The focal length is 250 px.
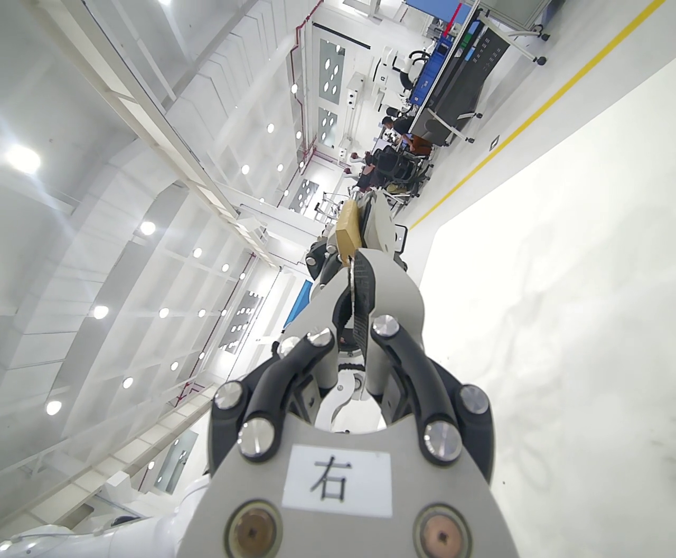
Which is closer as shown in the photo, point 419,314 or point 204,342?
point 419,314

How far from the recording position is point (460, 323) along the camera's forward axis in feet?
1.42

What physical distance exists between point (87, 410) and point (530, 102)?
652.0 cm

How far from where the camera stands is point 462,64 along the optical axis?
7.969ft

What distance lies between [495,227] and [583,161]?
0.516 feet

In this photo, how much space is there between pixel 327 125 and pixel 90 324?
244.01 inches

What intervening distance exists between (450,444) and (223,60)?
467.3 cm

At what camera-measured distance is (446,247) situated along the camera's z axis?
0.61 m

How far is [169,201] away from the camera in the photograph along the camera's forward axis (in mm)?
3714

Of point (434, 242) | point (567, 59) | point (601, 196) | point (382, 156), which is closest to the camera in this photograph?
point (601, 196)

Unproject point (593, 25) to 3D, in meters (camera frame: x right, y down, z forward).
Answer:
(1.626, -1.546, 1.392)

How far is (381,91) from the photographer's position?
4.52m

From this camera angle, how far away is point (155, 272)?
3969 millimetres

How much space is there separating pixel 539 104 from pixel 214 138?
406.4cm

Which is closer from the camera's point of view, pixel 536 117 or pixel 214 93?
pixel 536 117

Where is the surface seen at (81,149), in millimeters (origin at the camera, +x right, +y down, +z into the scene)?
(-2808, -1247, 2477)

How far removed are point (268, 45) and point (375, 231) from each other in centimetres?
533.7

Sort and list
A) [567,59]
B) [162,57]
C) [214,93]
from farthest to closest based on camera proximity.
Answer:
1. [214,93]
2. [162,57]
3. [567,59]

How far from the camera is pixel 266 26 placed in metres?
3.75

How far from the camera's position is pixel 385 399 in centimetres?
8.9

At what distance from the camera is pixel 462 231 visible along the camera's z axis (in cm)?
55.9

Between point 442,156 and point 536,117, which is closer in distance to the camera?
point 536,117

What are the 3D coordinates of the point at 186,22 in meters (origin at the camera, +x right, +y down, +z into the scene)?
(-1.897, -2.962, 2.813)
